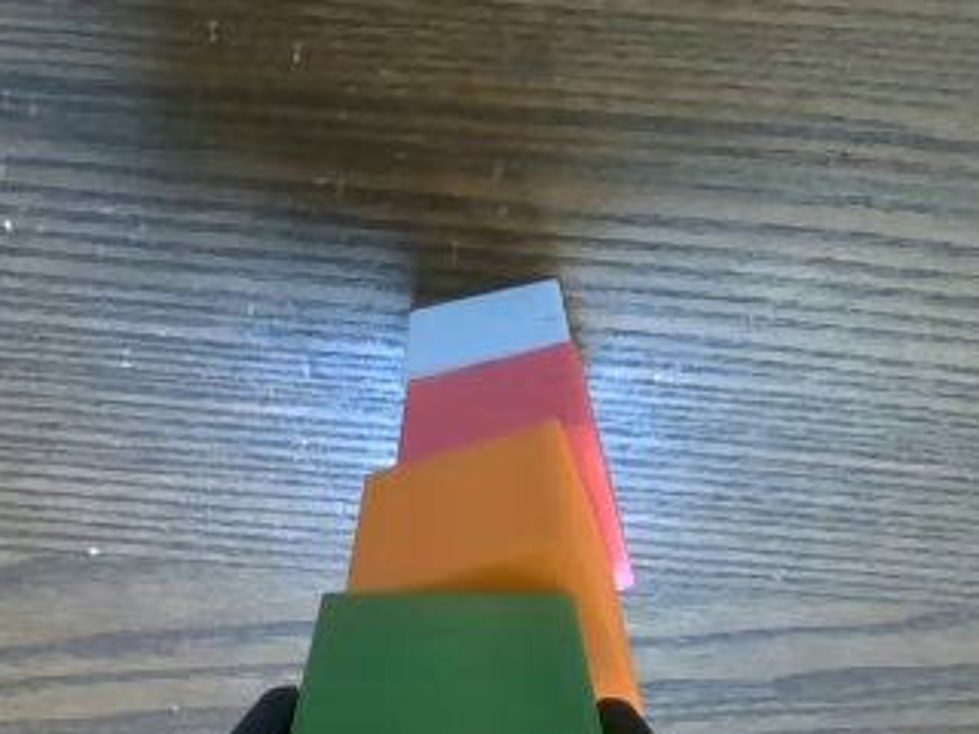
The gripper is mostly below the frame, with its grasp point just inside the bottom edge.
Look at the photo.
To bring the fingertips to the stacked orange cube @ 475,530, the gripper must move 0.1 inches to the right, 0.5 inches up and 0.6 inches forward.
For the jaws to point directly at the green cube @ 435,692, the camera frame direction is up.
